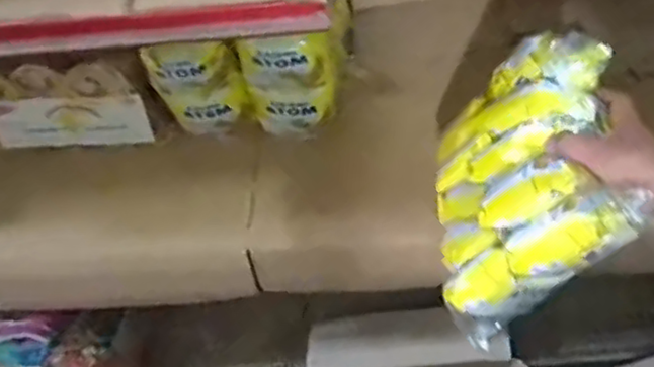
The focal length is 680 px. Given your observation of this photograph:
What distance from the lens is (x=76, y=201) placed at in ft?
3.185

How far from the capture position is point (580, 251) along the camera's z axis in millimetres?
544

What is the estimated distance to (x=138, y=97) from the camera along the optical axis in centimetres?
89.4

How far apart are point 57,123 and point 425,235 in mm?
499

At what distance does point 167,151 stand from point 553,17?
56.5 centimetres

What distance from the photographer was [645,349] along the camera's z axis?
109.7cm

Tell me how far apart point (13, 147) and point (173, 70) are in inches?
10.94

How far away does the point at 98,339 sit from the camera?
1126mm

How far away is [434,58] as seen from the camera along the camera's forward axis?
0.978 meters

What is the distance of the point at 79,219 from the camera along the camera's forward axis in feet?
3.209

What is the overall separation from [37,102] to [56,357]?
0.423 m

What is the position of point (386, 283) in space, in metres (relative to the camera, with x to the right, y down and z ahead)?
(0.085, 0.134, 0.913)

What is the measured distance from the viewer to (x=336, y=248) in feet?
2.966

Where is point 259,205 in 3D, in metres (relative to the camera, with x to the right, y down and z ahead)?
(-0.080, 0.027, 0.887)

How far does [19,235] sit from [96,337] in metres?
0.235

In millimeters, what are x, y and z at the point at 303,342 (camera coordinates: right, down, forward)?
(-32, 272, 1194)

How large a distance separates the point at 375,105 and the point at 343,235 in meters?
0.193

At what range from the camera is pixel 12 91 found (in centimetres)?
89.3
